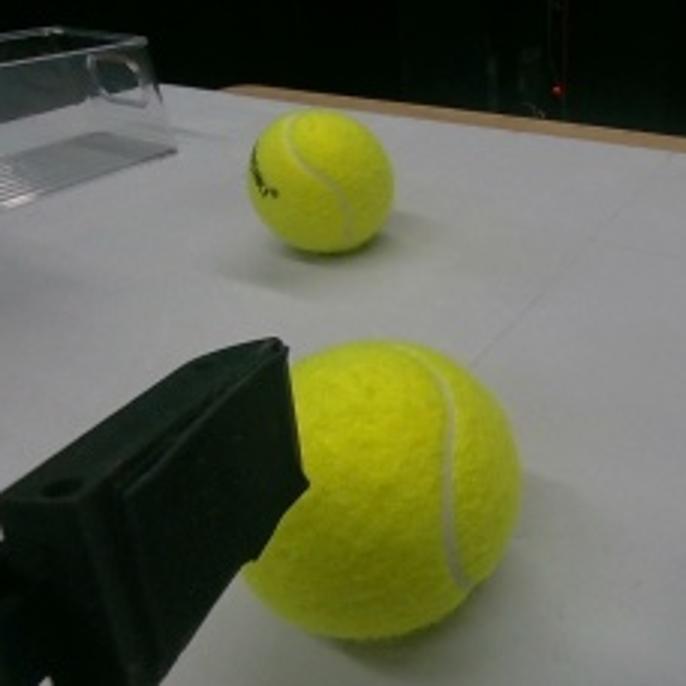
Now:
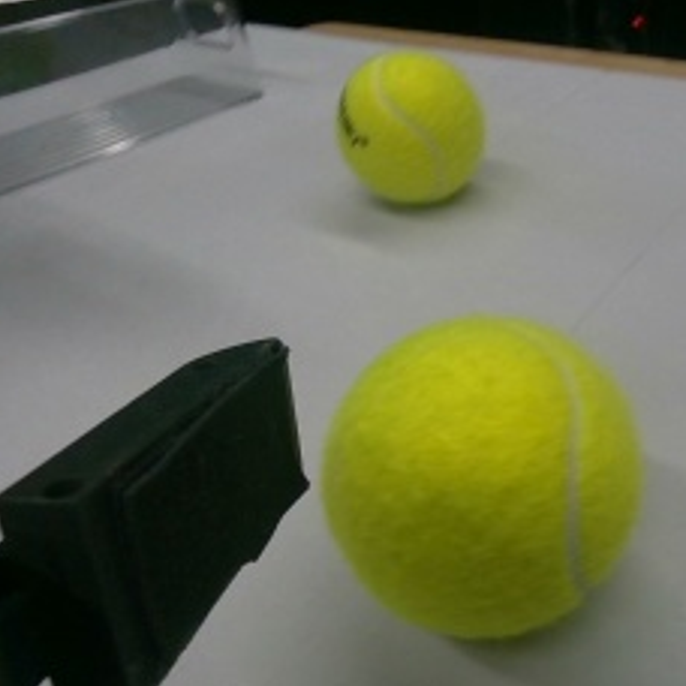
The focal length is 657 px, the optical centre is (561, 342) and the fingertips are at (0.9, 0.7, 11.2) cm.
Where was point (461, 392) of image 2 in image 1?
[344, 401]
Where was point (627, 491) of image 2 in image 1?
[502, 491]
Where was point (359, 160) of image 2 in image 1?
[269, 211]
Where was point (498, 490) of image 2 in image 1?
[375, 487]
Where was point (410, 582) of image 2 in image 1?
[295, 579]
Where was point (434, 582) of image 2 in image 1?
[318, 577]
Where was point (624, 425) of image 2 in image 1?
[500, 433]
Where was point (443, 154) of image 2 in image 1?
[353, 205]
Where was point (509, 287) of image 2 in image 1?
[414, 327]
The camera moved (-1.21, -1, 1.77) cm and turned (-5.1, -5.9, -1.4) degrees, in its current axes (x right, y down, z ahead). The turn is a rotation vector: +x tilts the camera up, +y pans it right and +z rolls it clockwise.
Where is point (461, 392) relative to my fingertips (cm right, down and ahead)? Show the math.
Match in image 1: (344, 401)
Lens distortion: small
Without the rotation = (344, 401) rotated by (5.1, 5.9, 1.4) degrees = (417, 337)
Parallax in y = 337 - 392 = -55 px
Pixels from centre = 337 - 342 = -5 px
Depth = (focal length * move down - pixels from centre * move ahead) / parallax = (657 * (-1) - (-5) * 1.77) / (-55) = (-657 - (-8.85)) / (-55) = -648.15 / (-55) = 11.8 cm
Right of the camera = (x - centre x) * depth / focal length = (461 - 561) * 11.8 / 657 = -1.8 cm
Down from the camera = (y - centre y) * depth / focal length = (392 - 342) * 11.8 / 657 = 0.9 cm
From the fingertips = (right, down, depth) - fingertips = (-1.8, 0.9, 11.8) - (0.9, 0.7, 11.2) = (-2.7, 0.2, 0.6) cm
If I closed now, would that point be between the fingertips? maybe
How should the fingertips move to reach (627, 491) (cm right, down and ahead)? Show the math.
Match in image 1: (502, 491)
Lens distortion: small
Without the rotation = (502, 491) rotated by (5.1, 5.9, 1.4) degrees = (567, 429)
Parallax in y = 429 - 491 = -62 px
Pixels from centre = 429 - 342 = 87 px
Depth = (focal length * move down - pixels from centre * move ahead) / parallax = (657 * (-1) - 87 * 1.77) / (-62) = (-657 - 153.99) / (-62) = -810.99 / (-62) = 13.1 cm
Right of the camera = (x - centre x) * depth / focal length = (627 - 561) * 13.1 / 657 = 1.3 cm
Down from the camera = (y - centre y) * depth / focal length = (491 - 342) * 13.1 / 657 = 3.0 cm
From the fingertips = (right, down, depth) - fingertips = (1.3, 3.0, 13.1) - (0.9, 0.7, 11.2) = (0.4, 2.3, 1.9) cm
If I closed now, would that point be between the fingertips? no
